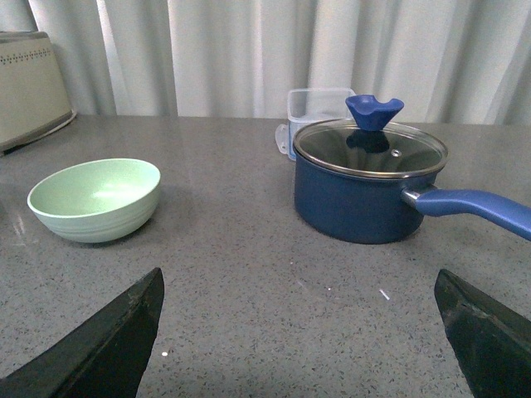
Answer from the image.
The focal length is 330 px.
side offset the green bowl near x=98, y=201 ... 221 mm left.
fingertip distance (the whole pot near x=366, y=190) ... 244 mm.
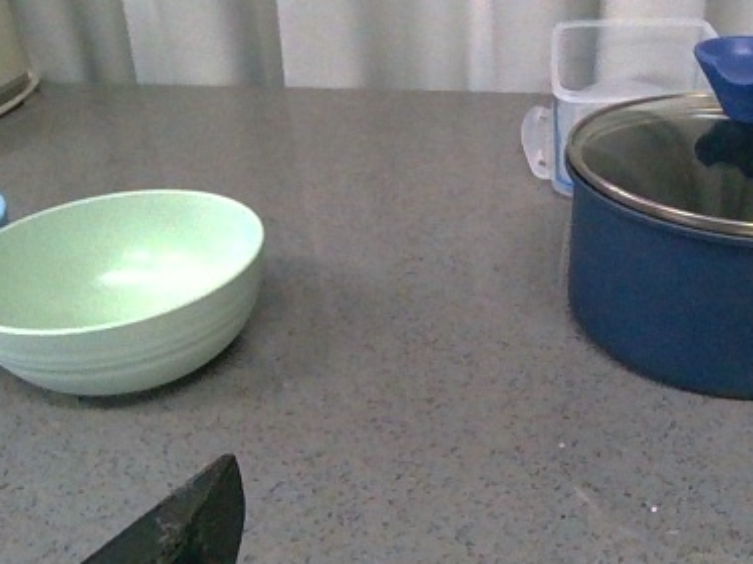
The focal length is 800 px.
side offset the green bowl near x=113, y=293 ... 209 mm left.
fingertip distance (the whole pot near x=743, y=268) ... 244 mm.
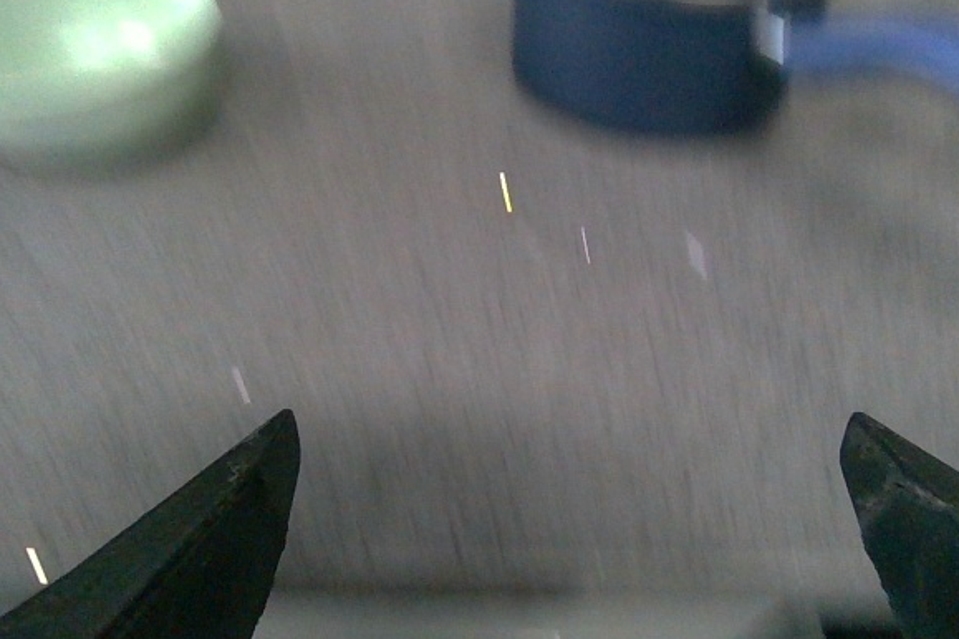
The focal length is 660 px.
side offset the green bowl near x=95, y=27 ... 233 mm left.
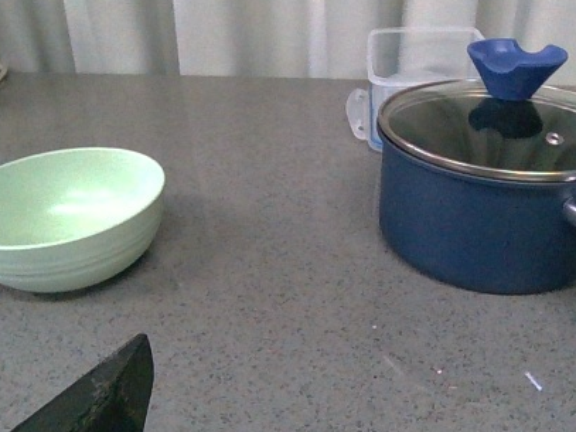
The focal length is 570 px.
side offset the whole pot near x=501, y=203 ... 91 mm right.
